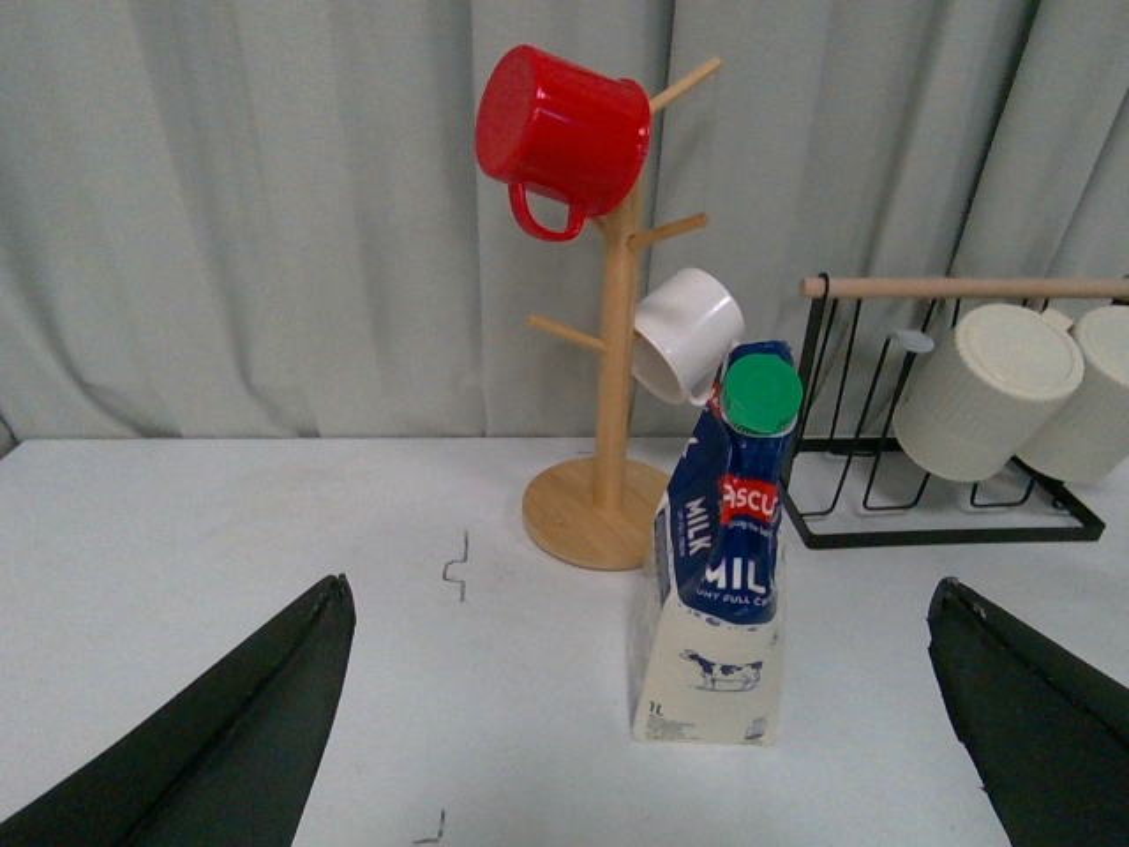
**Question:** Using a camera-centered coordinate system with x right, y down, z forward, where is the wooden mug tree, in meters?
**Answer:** (0.019, 0.053, 0.516)

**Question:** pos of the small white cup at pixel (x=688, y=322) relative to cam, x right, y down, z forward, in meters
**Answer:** (0.079, -0.072, 0.450)

